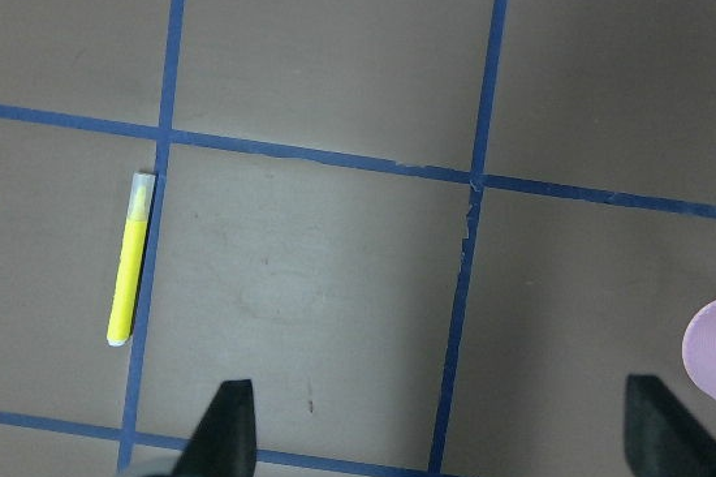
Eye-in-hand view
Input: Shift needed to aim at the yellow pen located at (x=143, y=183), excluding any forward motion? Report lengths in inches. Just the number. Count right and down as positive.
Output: [-7.5, -0.8]
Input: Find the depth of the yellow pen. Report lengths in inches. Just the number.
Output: 17.2
